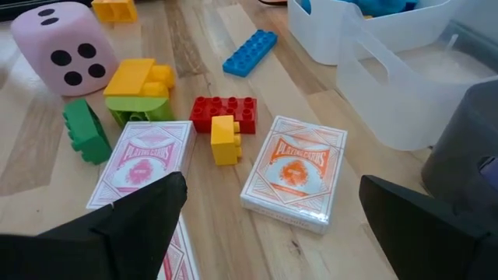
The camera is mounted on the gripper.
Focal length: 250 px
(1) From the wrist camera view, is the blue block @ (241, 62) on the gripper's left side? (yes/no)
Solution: yes
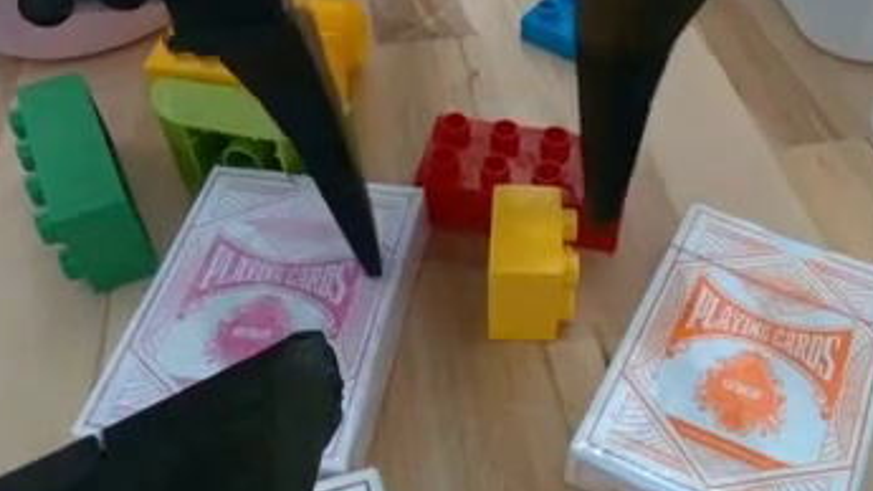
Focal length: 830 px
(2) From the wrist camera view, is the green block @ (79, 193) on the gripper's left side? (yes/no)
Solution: yes
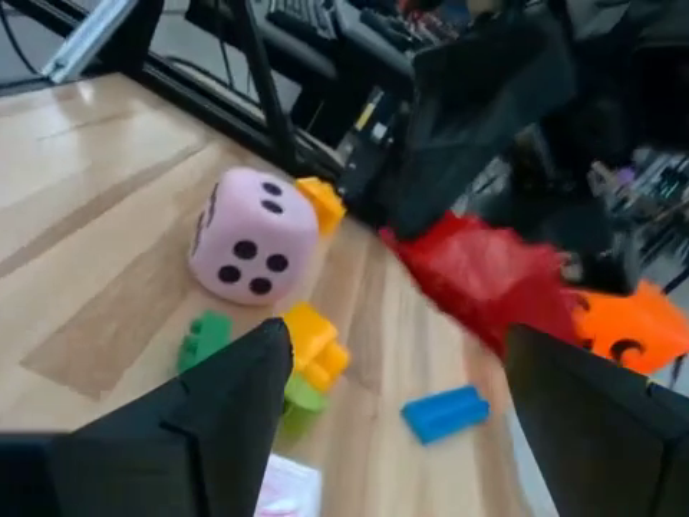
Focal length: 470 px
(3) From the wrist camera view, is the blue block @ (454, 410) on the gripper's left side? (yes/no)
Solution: no
